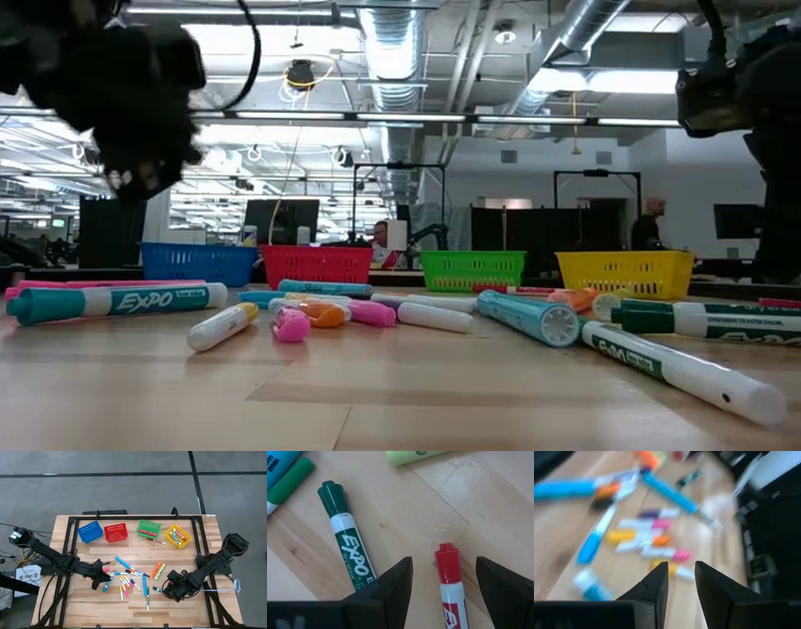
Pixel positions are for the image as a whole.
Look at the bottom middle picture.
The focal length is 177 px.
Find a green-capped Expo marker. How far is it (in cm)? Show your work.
Position in the image: (346, 544)
Edges: (336, 538), (357, 529)
Size in pixels = √((357 - 336)² + (538 - 529)²) = 23 px
Physical size ≈ 1.6 cm
Distance from the camera = focal length · physical size / size in pixels = 177 · 1.6 / 23 = 12.3 cm
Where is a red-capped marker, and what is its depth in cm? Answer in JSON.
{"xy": [449, 583], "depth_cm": 12.2}
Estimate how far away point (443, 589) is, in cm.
12.4
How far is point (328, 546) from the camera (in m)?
0.147
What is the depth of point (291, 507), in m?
0.151
